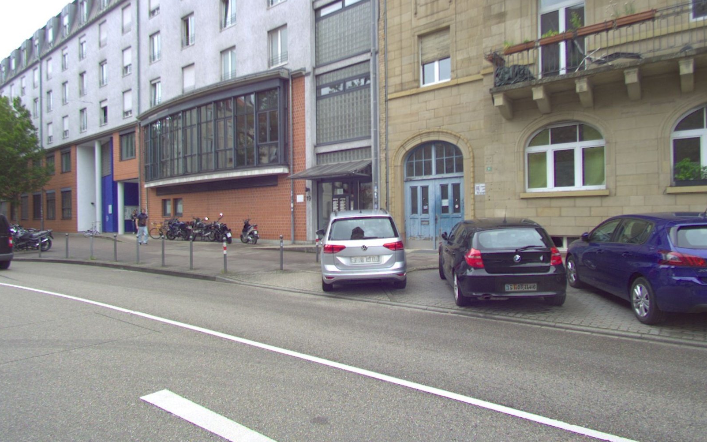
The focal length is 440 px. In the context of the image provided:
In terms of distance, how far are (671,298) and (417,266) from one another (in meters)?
6.56

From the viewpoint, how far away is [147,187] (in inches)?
1006

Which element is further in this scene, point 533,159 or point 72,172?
point 72,172

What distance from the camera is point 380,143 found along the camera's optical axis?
16.2 meters

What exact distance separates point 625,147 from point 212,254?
13667 mm

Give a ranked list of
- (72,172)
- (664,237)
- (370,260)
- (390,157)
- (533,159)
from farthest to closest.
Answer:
(72,172)
(390,157)
(533,159)
(370,260)
(664,237)

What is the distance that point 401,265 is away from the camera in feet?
28.3

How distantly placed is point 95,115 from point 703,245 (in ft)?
116

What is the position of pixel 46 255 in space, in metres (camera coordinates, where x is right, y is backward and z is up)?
(-13.38, -18.37, -1.46)

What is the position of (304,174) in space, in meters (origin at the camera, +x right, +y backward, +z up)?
(-2.00, -17.53, 1.84)

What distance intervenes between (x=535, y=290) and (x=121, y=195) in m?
29.5

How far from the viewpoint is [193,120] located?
23.9 meters

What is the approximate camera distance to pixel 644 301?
633cm

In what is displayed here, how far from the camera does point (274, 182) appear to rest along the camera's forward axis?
19707 millimetres

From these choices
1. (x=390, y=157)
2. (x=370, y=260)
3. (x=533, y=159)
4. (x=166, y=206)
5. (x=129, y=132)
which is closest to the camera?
(x=370, y=260)

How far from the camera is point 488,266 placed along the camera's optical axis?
274 inches

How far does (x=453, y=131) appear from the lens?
14511mm

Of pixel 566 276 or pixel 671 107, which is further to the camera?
pixel 671 107

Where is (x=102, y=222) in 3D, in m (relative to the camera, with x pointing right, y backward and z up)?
(-19.22, -32.39, -0.12)

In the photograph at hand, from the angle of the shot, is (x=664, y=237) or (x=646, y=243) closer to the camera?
(x=664, y=237)

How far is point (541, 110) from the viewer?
12.5 meters

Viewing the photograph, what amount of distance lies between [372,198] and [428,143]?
14.5 ft

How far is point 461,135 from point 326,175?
15.8ft
